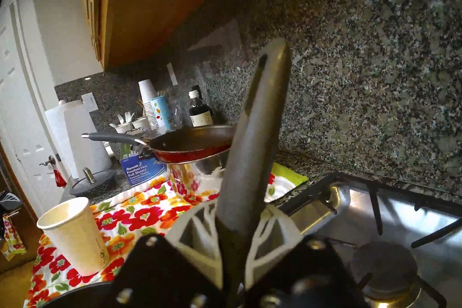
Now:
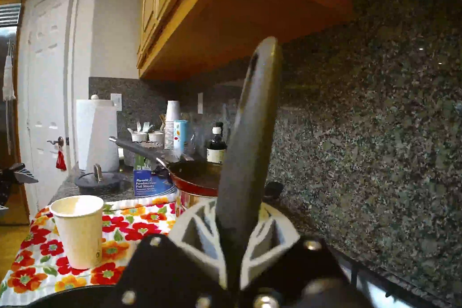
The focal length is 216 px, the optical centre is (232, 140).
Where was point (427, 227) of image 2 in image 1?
[440, 123]
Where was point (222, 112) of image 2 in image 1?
[196, 75]
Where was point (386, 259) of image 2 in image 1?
[403, 171]
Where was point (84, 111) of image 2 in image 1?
[55, 119]
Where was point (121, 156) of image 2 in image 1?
[111, 153]
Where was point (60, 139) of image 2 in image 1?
[50, 158]
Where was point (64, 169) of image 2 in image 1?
[65, 185]
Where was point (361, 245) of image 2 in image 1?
[372, 163]
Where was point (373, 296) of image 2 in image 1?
[401, 214]
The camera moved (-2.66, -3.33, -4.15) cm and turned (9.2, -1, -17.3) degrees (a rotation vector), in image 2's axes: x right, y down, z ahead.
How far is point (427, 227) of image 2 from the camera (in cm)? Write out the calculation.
Match in image 1: (440, 123)
Lens distortion: too large to triangulate
Depth by eye ≈ 28.1 cm
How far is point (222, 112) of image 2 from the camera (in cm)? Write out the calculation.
Match in image 1: (196, 75)
Lens distortion: small
With the camera's turn undone = (196, 75) rotated by (-9.2, 1, 17.3) degrees = (216, 104)
Parallax in y = 104 − 112 = -8 px, too small to triangulate
Depth by eye ≈ 93.5 cm
